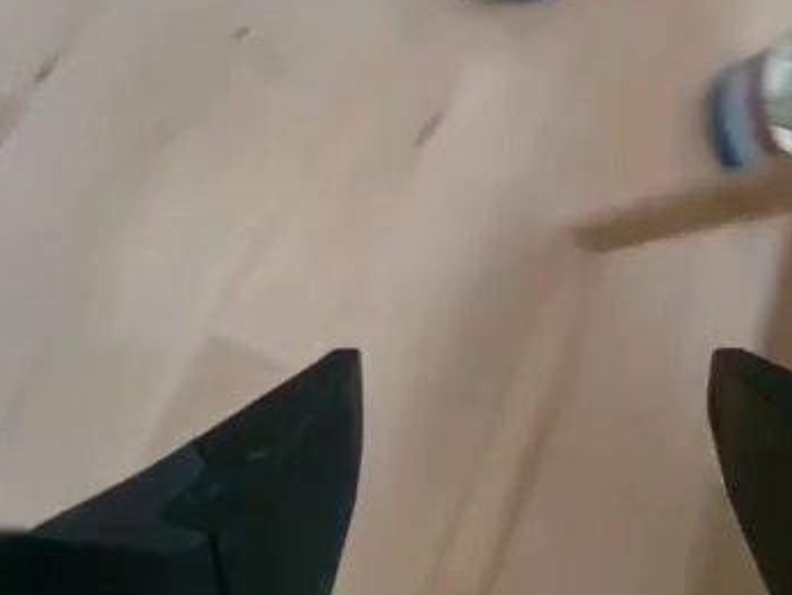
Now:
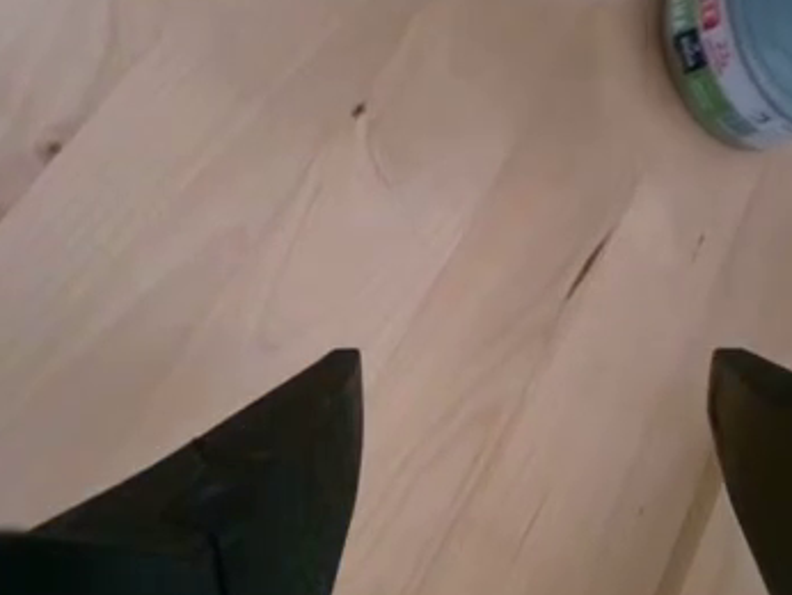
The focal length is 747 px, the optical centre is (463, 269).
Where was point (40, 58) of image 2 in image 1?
[24, 24]
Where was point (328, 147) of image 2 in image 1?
[219, 61]
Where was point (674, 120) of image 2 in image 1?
[490, 18]
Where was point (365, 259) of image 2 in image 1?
[254, 132]
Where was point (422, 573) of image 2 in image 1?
[320, 335]
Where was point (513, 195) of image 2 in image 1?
[361, 82]
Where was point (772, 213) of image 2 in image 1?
[588, 80]
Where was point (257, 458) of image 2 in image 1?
on the gripper
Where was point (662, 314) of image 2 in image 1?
[495, 159]
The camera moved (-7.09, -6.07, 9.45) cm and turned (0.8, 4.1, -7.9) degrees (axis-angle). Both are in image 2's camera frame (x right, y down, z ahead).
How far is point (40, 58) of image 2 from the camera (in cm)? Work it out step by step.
In image 1: (24, 24)
Lens distortion: small
With the camera's turn undone = (24, 24) rotated by (-0.8, -4.1, 7.9) degrees = (-9, -39)
Shift in y = -39 - 58 = -97 px
Pixels from centre = -39 - 269 = -308 px
Depth = (focal length * move down - pixels from centre * move ahead) / shift = (747 * (-6.07) - (-308) * 9.45) / (-97) = (-4534.29 - (-2910.6)) / (-97) = -1623.69 / (-97) = 16.7 cm
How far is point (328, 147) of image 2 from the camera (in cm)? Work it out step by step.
In image 1: (219, 61)
Lens distortion: small
With the camera's turn undone = (219, 61) rotated by (-0.8, -4.1, 7.9) degrees = (191, 31)
Shift in x = 191 - 328 = -137 px
Pixels from centre = 191 - 463 = -272 px
Depth = (focal length * move right - pixels from centre * move ahead) / shift = (747 * (-7.09) - (-272) * 9.45) / (-137) = (-5296.23 - (-2570.4)) / (-137) = -2725.83 / (-137) = 19.9 cm
